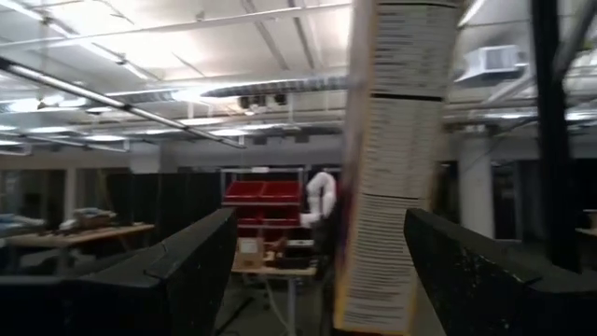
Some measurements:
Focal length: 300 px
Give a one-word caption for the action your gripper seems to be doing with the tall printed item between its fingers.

Grasping

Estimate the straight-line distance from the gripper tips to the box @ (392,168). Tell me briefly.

About 0.093 m from the box @ (392,168).

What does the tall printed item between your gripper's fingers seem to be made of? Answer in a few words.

Cardboard or paperboard

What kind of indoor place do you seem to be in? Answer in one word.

Workshop

